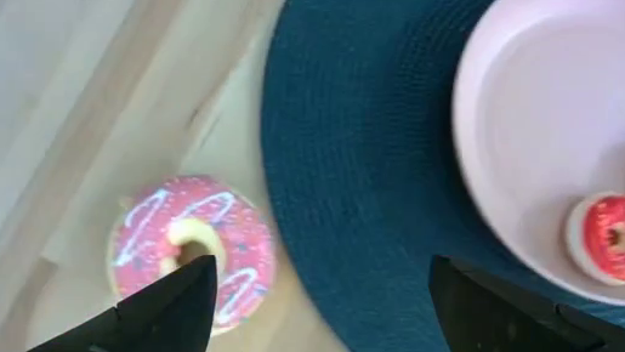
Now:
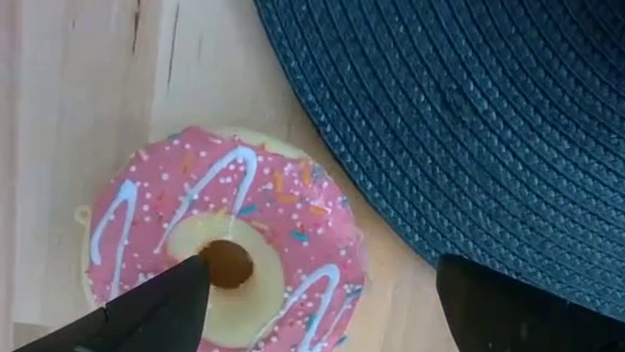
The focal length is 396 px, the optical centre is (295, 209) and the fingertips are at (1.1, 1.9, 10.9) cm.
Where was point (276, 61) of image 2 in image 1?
[261, 160]
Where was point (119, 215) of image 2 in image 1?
[150, 205]
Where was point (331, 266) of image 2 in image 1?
[252, 269]
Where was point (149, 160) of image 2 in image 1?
[178, 183]
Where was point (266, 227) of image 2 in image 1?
[224, 236]
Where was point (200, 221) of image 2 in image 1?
[192, 222]
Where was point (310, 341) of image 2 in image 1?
[227, 309]
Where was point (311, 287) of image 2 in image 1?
[238, 277]
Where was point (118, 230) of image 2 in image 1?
[146, 212]
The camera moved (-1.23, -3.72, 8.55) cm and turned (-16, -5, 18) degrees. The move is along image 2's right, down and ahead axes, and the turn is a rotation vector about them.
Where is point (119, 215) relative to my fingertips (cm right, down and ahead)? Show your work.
Match in image 1: (150, 205)
Lens distortion: small
Without the rotation = (150, 205) rotated by (16, 5, -18) degrees = (173, 135)
Shift in y = 135 - 215 = -80 px
Pixels from centre = 135 - 209 = -74 px
Depth = (focal length × move down - pixels from centre × move ahead) / shift = (396 × (-3.72) - (-74) × 8.55) / (-80) = (-1473.12 - (-632.7)) / (-80) = -840.42 / (-80) = 10.5 cm
Right of the camera = (x - centre x) × depth / focal length = (119 - 295) × 10.5 / 396 = -4.7 cm
Down from the camera = (y - centre y) × depth / focal length = (215 - 209) × 10.5 / 396 = 0.2 cm
From the fingertips = (right, down, depth) - fingertips = (-4.7, 0.2, 10.5) - (1.1, 1.9, 10.9) = (-5.8, -1.7, -0.4) cm
Is that point where the fingertips would close? no
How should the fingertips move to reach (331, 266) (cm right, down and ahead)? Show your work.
Match in image 1: (252, 269)
Lens distortion: small
Without the rotation = (252, 269) rotated by (16, 5, -18) degrees = (290, 164)
Shift in y = 164 - 266 = -102 px
Pixels from centre = 164 - 209 = -45 px
Depth = (focal length × move down - pixels from centre × move ahead) / shift = (396 × (-3.72) - (-45) × 8.55) / (-102) = (-1473.12 - (-384.75)) / (-102) = -1088.37 / (-102) = 10.7 cm
Right of the camera = (x - centre x) × depth / focal length = (331 - 295) × 10.7 / 396 = 1.0 cm
Down from the camera = (y - centre y) × depth / focal length = (266 - 209) × 10.7 / 396 = 1.5 cm
From the fingertips = (right, down, depth) - fingertips = (1.0, 1.5, 10.7) - (1.1, 1.9, 10.9) = (-0.1, -0.4, -0.2) cm
Is that point where the fingertips would close? yes
